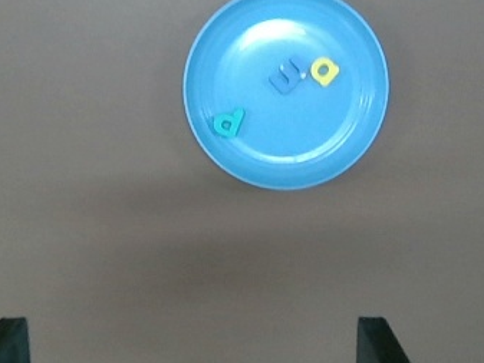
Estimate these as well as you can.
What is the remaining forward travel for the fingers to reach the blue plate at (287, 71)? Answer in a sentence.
The blue plate at (287, 71) is 39.4cm ahead.
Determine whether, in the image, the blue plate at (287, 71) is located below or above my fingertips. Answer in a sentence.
In the image, the blue plate at (287, 71) is above the fingertips.
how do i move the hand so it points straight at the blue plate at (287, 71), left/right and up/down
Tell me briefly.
About 6.7cm right and 7.6cm up.
